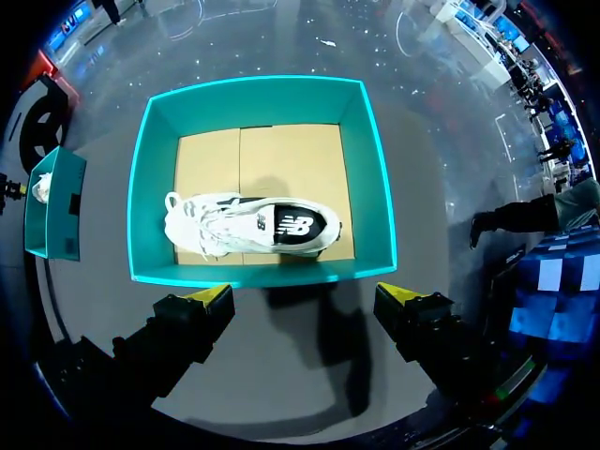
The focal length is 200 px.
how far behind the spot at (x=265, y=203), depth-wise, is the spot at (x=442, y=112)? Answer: 0.981 m.
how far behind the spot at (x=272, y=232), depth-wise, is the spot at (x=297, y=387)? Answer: 0.075 m.
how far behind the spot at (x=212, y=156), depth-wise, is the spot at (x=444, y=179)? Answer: 0.955 m.
